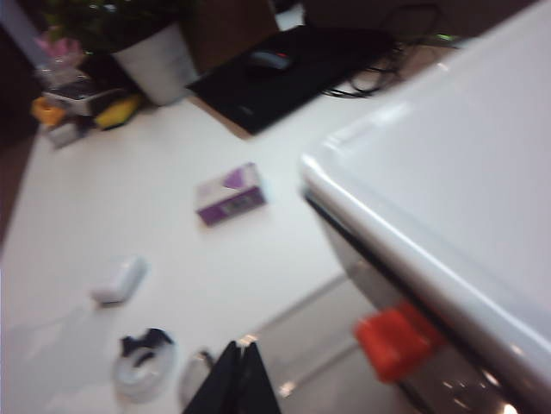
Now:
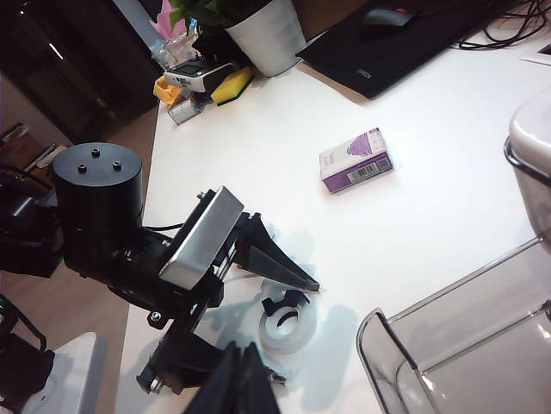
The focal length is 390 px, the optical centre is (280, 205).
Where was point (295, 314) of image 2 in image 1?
[152, 356]
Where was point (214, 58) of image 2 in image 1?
[102, 81]
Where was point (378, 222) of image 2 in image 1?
[247, 255]
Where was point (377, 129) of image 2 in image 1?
[252, 164]
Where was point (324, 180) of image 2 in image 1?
[199, 213]
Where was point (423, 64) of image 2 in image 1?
[299, 106]
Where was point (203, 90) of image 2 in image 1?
[87, 113]
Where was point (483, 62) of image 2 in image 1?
[348, 108]
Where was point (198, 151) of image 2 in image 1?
[74, 178]
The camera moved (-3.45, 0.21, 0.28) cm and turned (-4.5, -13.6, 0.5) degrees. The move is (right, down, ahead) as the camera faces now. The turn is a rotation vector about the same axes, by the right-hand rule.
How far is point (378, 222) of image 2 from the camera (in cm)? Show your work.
In image 1: (247, 255)
Lens distortion: small
With the camera's turn undone = (247, 255) rotated by (4.5, 13.6, -0.5) degrees = (340, 224)
Parallax in x = 340 - 378 = -38 px
Pixels from centre = 340 - 280 = 60 px
Depth = (focal length · move right - pixels from centre · move ahead) / parallax = (390 · (-3.45) - 60 · 0.28) / (-38) = (-1345.5 - 16.8) / (-38) = -1362.3 / (-38) = 35.9 cm
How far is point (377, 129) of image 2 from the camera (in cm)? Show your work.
In image 1: (252, 164)
Lens distortion: small
With the camera's turn undone = (252, 164) rotated by (4.5, 13.6, -0.5) degrees = (345, 132)
Parallax in x = 345 - 377 = -32 px
Pixels from centre = 345 - 280 = 65 px
Depth = (focal length · move right - pixels from centre · move ahead) / parallax = (390 · (-3.45) - 65 · 0.28) / (-32) = (-1345.5 - 18.2) / (-32) = -1363.7 / (-32) = 42.6 cm
